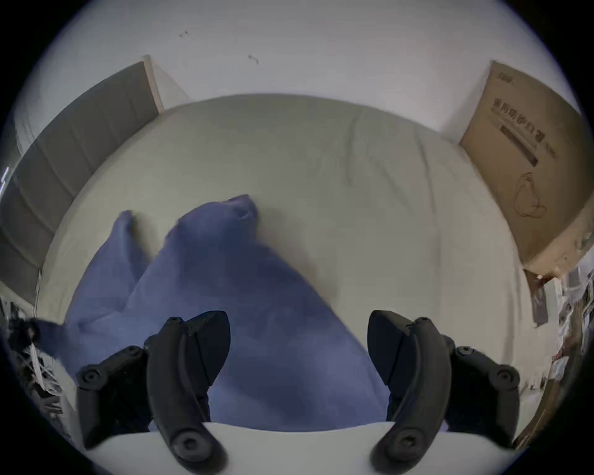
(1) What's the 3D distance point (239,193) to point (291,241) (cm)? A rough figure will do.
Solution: 10 centimetres.
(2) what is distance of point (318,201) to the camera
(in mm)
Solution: 222 millimetres.
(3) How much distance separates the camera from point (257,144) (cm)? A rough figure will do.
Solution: 29 centimetres.
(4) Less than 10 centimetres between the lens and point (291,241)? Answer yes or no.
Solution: No.
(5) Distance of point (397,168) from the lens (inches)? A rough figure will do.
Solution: 11 inches.
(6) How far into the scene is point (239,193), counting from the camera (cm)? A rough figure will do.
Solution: 23 centimetres.
